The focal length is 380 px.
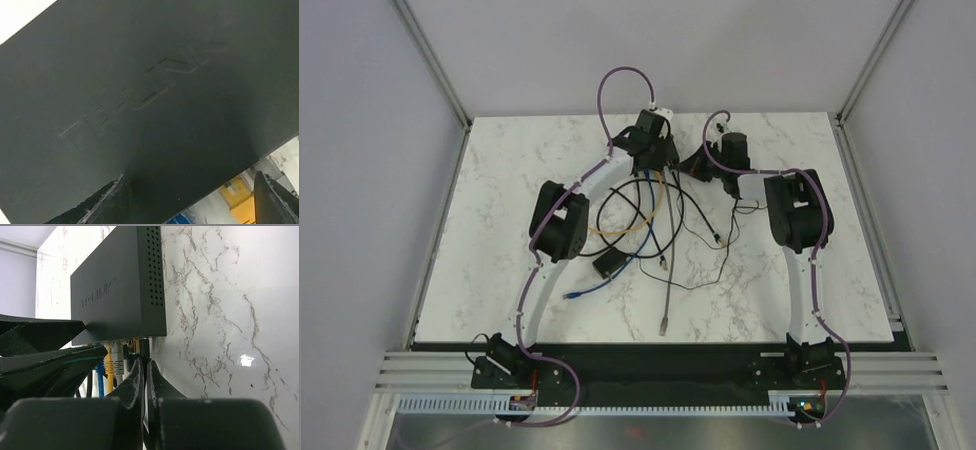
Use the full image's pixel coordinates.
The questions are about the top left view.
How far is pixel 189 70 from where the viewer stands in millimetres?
149

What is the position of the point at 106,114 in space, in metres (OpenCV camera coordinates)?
(-0.017, 0.001, 0.156)

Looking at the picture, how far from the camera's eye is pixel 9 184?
0.165 metres

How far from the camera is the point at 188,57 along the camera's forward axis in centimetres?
14.9

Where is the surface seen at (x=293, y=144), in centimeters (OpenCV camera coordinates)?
(6.6, 1.5, 16.4)

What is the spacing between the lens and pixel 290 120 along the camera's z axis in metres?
0.141

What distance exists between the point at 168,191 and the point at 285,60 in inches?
2.73

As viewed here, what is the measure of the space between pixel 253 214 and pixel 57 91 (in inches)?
3.77

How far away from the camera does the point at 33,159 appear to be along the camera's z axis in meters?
0.163

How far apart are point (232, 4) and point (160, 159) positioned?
0.067 m

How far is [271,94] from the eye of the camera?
0.142 m

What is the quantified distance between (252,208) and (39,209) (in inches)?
3.52

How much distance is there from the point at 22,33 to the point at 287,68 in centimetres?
10.7

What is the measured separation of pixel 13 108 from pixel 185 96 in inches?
2.83

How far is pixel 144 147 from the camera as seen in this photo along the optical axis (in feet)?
0.501

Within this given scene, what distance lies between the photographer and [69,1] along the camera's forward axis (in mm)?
158

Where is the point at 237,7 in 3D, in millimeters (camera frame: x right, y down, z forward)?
(34, -40, 144)

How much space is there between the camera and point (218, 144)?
0.147m
